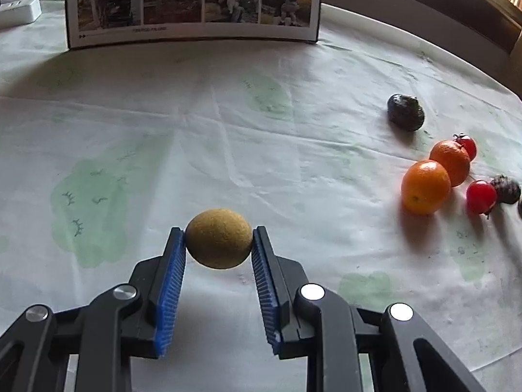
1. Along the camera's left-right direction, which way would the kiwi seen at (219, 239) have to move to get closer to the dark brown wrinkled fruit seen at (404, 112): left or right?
Right
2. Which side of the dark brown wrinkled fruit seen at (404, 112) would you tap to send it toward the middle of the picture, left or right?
Right
